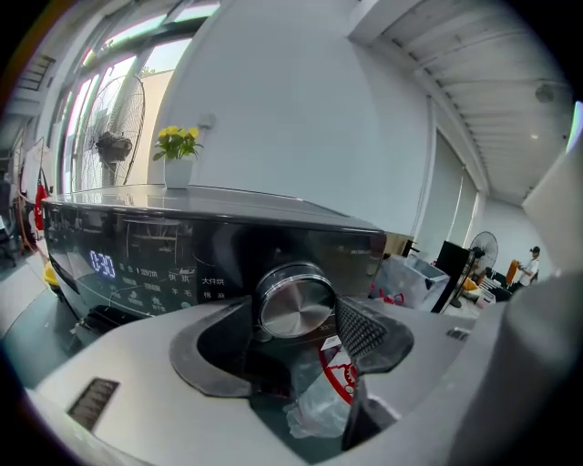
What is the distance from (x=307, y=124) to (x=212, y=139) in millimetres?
588

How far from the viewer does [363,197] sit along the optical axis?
0.97m

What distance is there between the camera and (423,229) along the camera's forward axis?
5.087 feet

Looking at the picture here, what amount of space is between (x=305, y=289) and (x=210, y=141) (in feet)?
3.12

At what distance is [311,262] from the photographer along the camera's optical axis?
11.7cm

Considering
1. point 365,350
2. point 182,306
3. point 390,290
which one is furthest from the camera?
point 390,290

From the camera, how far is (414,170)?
3.360ft

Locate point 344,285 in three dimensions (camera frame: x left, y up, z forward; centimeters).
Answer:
(-5.0, -5.5, 13.1)

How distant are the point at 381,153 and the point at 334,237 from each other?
1193 mm

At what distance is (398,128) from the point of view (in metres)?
0.86

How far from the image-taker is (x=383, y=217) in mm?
1070

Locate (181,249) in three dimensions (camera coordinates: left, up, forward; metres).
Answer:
(0.086, -0.014, 0.086)

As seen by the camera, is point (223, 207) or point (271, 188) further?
point (271, 188)

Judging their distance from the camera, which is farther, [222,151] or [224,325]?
[222,151]

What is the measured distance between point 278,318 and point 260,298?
0.076 ft

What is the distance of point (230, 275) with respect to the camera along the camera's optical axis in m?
0.10

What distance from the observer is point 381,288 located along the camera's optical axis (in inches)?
45.26

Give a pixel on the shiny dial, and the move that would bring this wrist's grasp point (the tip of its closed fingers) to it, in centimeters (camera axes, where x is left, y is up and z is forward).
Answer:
[294,306], offset (0.9, -0.6, -0.8)

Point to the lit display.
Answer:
[101,265]
